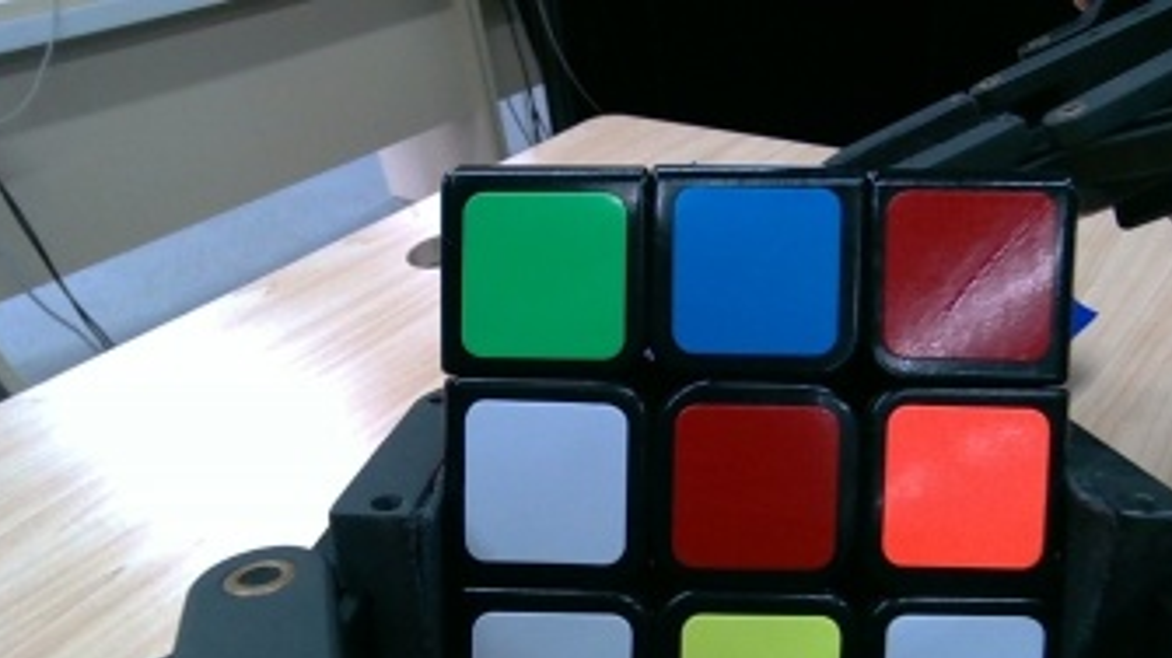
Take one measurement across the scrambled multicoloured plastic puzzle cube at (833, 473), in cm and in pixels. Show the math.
Real span ≈ 6.1 cm
Edges: (450, 468), (1056, 476)
Span in pixels = √((1056 − 450)² + (476 − 468)²) = 606 px
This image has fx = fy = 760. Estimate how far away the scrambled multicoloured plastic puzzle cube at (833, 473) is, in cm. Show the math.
Depth = focal length × real span ÷ span in pixels = 760 × 6.1 ÷ 606 = 7.7 cm
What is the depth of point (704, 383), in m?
0.076
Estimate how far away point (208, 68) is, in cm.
139.2
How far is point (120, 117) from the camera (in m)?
1.312
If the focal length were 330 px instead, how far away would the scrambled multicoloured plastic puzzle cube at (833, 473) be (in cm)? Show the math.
Depth = focal length × real span ÷ span in pixels = 330 × 6.1 ÷ 606 = 3.3 cm
